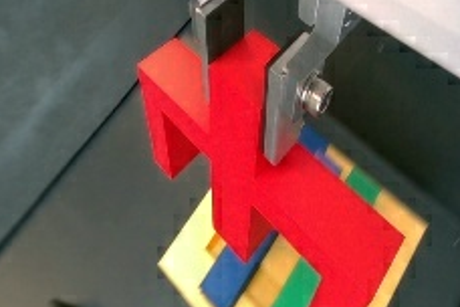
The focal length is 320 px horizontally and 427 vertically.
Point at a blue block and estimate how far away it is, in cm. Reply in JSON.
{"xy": [231, 275], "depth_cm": 34.9}
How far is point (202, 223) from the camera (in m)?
0.40
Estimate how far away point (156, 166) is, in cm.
49.4
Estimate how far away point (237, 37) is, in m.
0.14
